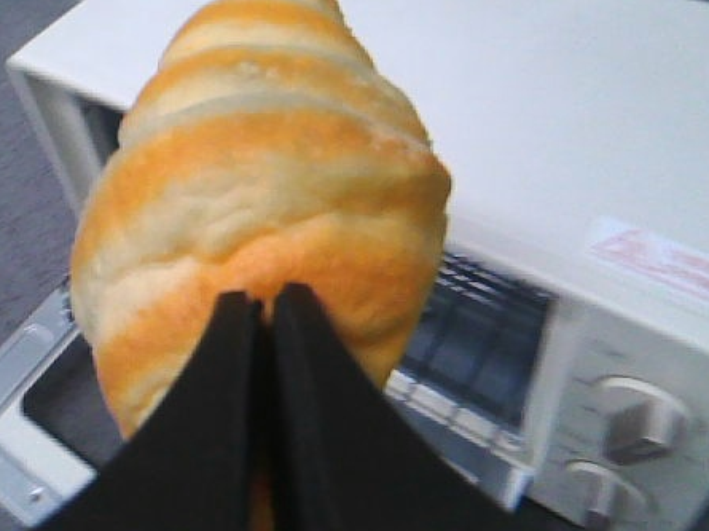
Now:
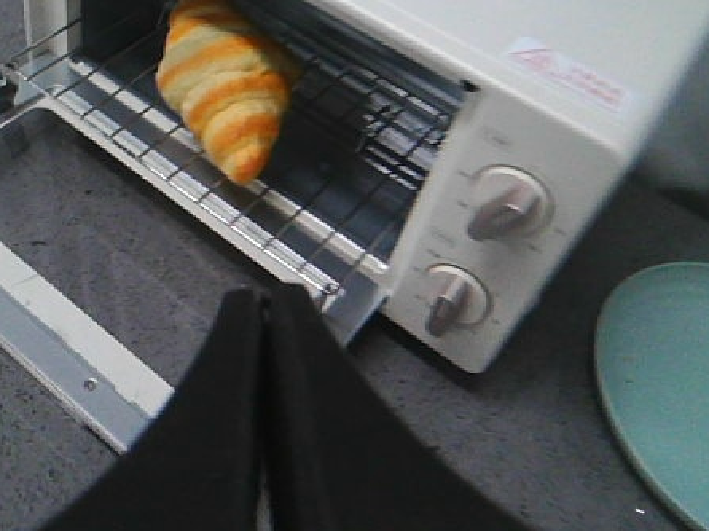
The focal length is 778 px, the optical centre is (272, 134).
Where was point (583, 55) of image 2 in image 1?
[677, 227]
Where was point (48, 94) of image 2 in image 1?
hidden
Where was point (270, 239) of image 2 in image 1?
hidden
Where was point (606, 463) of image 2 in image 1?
out of view
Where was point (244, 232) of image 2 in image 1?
hidden
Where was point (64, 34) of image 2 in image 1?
hidden
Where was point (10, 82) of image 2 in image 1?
hidden
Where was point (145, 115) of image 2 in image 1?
hidden
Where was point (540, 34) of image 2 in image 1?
[620, 208]
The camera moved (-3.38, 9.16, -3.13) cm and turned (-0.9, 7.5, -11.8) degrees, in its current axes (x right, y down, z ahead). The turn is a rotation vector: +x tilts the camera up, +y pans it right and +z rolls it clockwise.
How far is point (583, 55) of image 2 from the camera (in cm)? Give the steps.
Same point in image 1: (677, 227)
Lens distortion: small
Without the rotation = (677, 227) rotated by (0.9, -7.5, 11.8) degrees = (531, 276)
Disparity in y = 276 − 55 = 221 px
Pixels from centre = 276 − 134 = 142 px
Depth = (focal length × move down − pixels from centre × move ahead) / disparity = (778 × 9.16 − 142 × (-3.13)) / 221 = (7126.48 − (-444.46)) / 221 = 7570.94 / 221 = 34.3 cm
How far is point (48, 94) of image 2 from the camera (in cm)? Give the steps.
Same point in image 1: hidden, so can't triangulate
Estimated depth ≈ 50.3 cm
